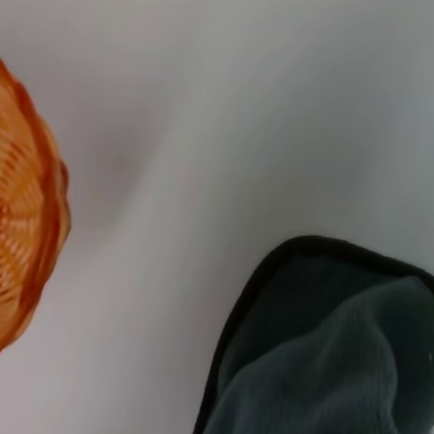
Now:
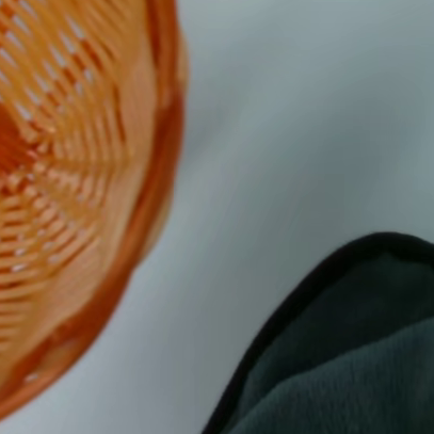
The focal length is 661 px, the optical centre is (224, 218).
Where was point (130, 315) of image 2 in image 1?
[122, 320]
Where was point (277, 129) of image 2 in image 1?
[203, 157]
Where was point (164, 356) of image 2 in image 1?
[154, 346]
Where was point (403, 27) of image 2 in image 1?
[282, 57]
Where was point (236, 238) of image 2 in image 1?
[188, 246]
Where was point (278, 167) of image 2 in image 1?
[209, 186]
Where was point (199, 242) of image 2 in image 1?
[162, 255]
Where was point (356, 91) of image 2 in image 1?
[256, 114]
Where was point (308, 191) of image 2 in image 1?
[235, 199]
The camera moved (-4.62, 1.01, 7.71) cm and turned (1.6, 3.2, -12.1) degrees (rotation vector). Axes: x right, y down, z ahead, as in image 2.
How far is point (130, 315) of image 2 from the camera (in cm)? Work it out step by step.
Same point in image 1: (122, 320)
Lens distortion: small
With the camera's turn undone = (122, 320) rotated by (-1.6, -3.2, 12.1) degrees = (62, 312)
Shift in x = 62 - 130 = -68 px
Pixels from centre = 62 - 224 = -162 px
Depth = (focal length · move right - pixels from centre · move ahead) / shift = (661 · (-4.62) - (-162) · 7.71) / (-68) = (-3053.82 - (-1249.02)) / (-68) = -1804.8 / (-68) = 26.5 cm
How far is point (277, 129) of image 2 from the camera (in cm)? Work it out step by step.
Same point in image 1: (203, 157)
Lens distortion: small
With the camera's turn undone = (203, 157) rotated by (-1.6, -3.2, 12.1) degrees = (178, 168)
Shift in x = 178 - 277 = -99 px
Pixels from centre = 178 - 224 = -46 px
Depth = (focal length · move right - pixels from centre · move ahead) / shift = (661 · (-4.62) - (-46) · 7.71) / (-99) = (-3053.82 - (-354.66)) / (-99) = -2699.16 / (-99) = 27.3 cm
